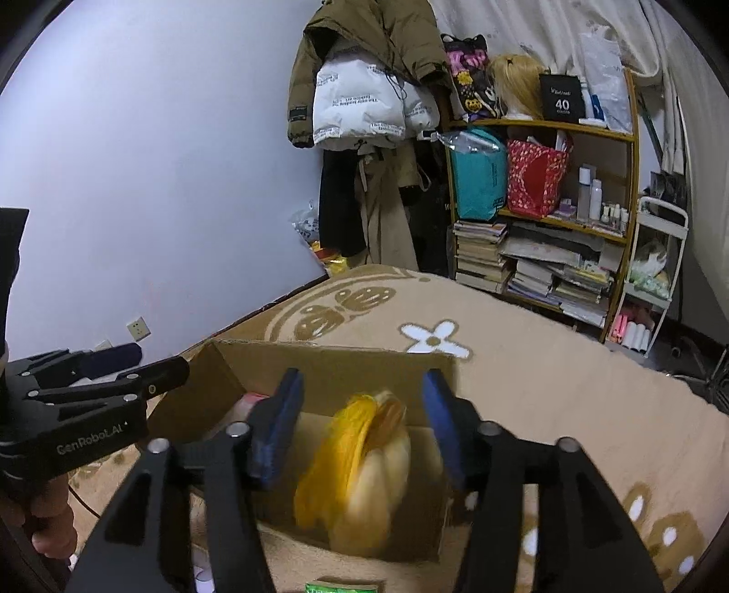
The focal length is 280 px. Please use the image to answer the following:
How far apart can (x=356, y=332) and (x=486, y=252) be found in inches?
29.97

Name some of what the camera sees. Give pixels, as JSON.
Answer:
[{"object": "blurred yellow plush toy", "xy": [361, 474]}]

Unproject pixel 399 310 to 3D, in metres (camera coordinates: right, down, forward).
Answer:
(0.058, 0.013, 0.448)

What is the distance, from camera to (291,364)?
9.62 inches

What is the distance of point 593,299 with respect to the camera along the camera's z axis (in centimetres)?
75.6

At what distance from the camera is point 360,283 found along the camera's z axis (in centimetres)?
56.8

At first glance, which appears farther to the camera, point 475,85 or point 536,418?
point 475,85

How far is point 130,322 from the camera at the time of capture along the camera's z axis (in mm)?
888

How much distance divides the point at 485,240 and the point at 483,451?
3.327 feet

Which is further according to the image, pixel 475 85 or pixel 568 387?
pixel 475 85

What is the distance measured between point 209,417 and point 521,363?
14.68 inches

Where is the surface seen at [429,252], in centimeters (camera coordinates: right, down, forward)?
(28.3, -21.4, 117.9)

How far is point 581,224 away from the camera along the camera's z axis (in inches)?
26.81

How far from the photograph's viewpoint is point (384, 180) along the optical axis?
3.338ft

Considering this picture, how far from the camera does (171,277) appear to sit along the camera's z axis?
965 mm

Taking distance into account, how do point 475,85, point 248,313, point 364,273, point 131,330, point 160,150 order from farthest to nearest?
point 248,313, point 131,330, point 160,150, point 475,85, point 364,273

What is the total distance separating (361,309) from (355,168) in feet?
2.374

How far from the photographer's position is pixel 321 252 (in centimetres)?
120.5
